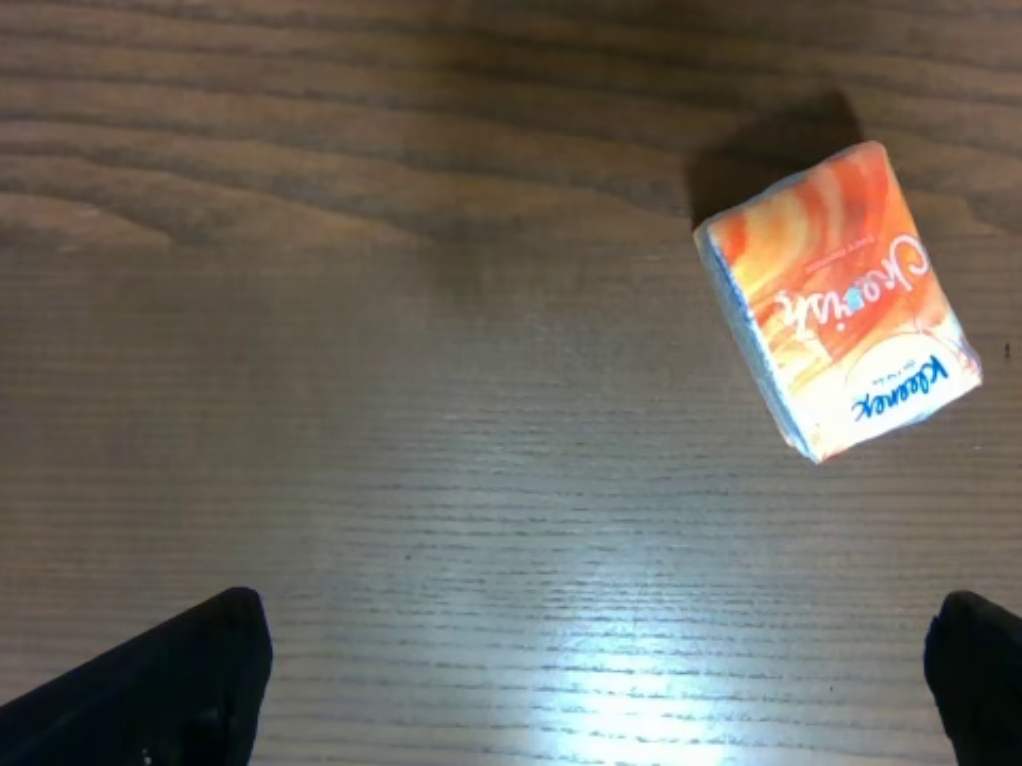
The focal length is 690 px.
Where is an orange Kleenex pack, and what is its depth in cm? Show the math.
Position in the image: (863, 360)
Endpoints: (782, 181), (893, 427)
Size in the image = √((893 − 782)² + (427 − 181)²) = 270 px
True size ≈ 7.2 cm
Depth = focal length × true size / size in the image = 690 × 7.2 / 270 = 18.4 cm
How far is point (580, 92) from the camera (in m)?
0.20
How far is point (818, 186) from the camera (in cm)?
17.8
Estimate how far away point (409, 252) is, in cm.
20.6
